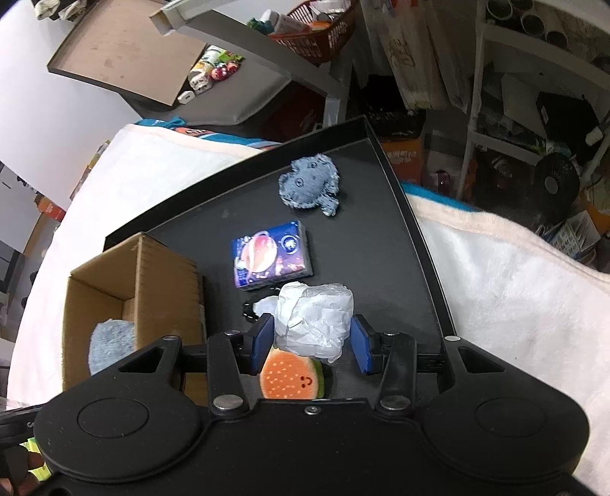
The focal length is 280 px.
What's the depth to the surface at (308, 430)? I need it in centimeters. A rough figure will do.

5 centimeters

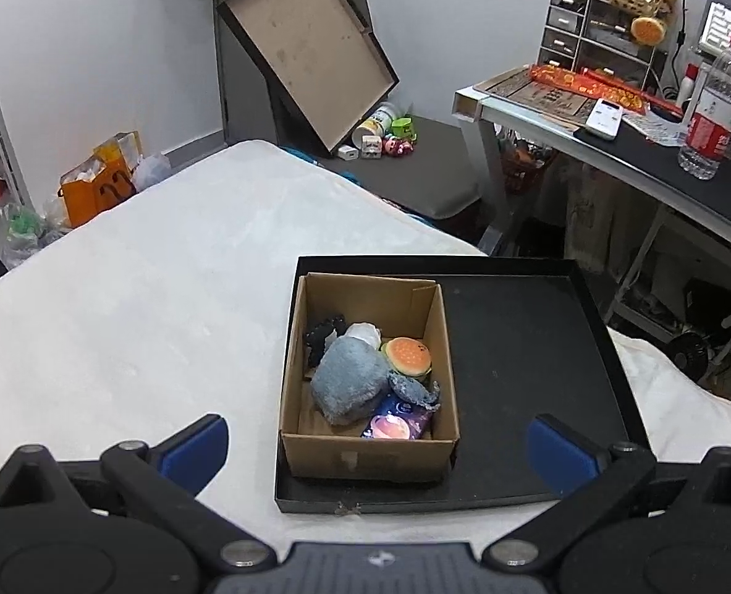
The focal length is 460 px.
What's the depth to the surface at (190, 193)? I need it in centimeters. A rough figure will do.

76 centimeters

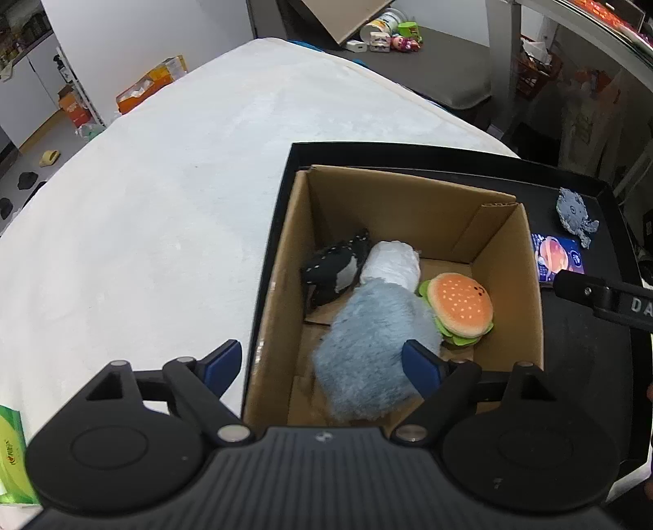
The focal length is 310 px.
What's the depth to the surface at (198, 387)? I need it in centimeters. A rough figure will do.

8 centimeters

